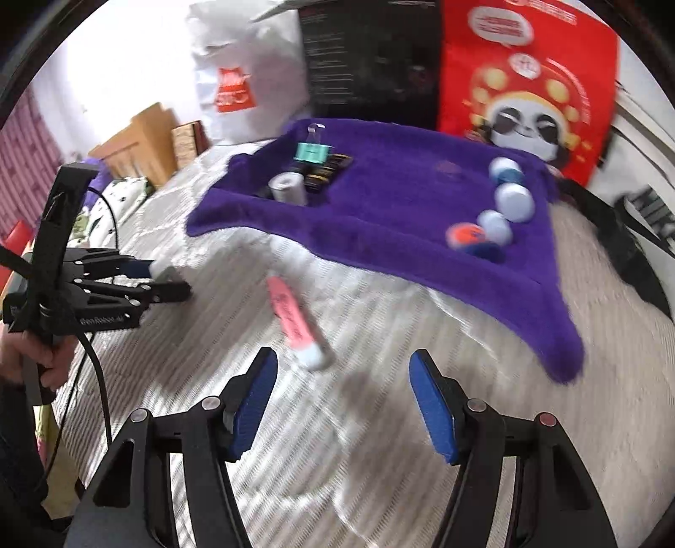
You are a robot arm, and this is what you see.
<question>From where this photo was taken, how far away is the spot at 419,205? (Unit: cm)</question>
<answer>23.5 cm</answer>
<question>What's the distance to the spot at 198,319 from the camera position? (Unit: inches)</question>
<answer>7.6 in</answer>
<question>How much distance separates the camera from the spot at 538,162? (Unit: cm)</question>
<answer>20.9 cm</answer>
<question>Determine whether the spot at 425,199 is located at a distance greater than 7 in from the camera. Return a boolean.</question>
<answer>true</answer>
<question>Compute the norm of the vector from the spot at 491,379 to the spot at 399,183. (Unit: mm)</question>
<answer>211 mm</answer>
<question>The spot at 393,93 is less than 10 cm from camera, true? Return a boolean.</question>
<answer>false</answer>
